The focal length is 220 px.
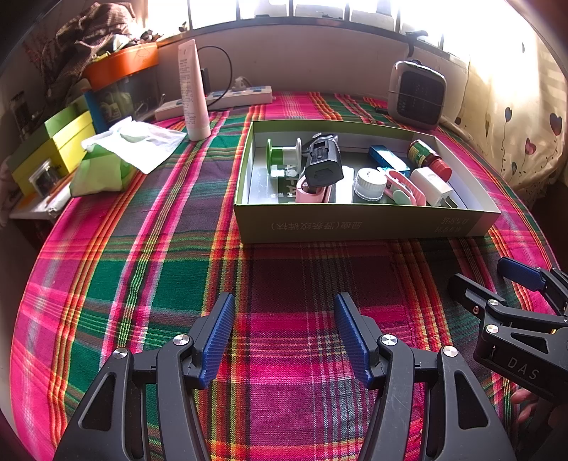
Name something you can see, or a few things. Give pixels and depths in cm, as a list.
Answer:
- black shaver [321, 165]: 14.3 cm
- green spool [278, 155]: 18.5 cm
- white tube [192, 92]: 21.3 cm
- red-capped bottle [428, 158]: 19.1 cm
- tissue pack [117, 156]: 17.0 cm
- white jar [370, 183]: 16.6 cm

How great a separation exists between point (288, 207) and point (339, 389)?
0.347 feet

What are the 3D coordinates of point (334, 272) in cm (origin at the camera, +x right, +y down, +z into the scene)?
(3.3, 2.0, 13.8)

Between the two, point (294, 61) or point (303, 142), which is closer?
point (303, 142)

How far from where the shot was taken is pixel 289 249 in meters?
0.149

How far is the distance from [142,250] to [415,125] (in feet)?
1.572

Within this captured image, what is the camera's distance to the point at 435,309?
0.384 ft

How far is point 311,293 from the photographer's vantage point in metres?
0.129

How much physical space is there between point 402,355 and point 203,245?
14.1 cm

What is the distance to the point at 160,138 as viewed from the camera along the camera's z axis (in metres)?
0.255

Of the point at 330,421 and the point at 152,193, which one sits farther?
the point at 152,193

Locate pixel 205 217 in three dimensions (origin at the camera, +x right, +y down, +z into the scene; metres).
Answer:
(-0.064, -0.020, 0.171)

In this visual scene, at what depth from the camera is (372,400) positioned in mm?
86

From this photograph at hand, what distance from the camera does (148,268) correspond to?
0.459ft

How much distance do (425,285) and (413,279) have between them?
11 millimetres

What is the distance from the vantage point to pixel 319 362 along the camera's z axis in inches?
4.05

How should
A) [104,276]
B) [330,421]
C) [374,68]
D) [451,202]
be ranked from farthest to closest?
[374,68] > [451,202] > [104,276] > [330,421]

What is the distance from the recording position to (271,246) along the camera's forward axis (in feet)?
0.493
